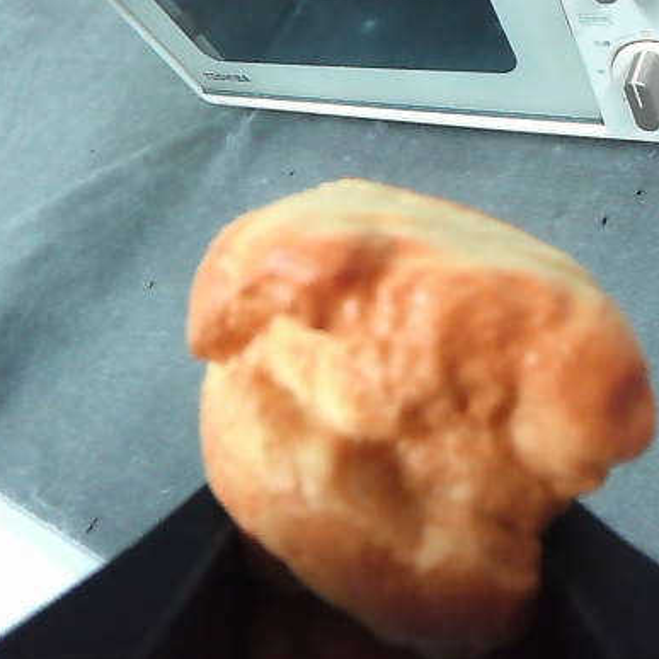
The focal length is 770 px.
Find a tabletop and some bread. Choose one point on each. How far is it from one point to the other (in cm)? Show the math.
Tabletop: at (70, 223), depth ≈ 59.9 cm
Bread: at (411, 401), depth ≈ 7.6 cm
Gap across the image ≈ 24.5 cm
Depth gap = 59.9 − 7.6 = 52.3 cm
Total distance = √(gap across the image² + depth gap²) = √(24.5² + 52.3²) = 57.8 cm
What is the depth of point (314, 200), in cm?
9.6
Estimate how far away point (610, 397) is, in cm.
7.8
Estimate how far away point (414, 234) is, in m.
0.09
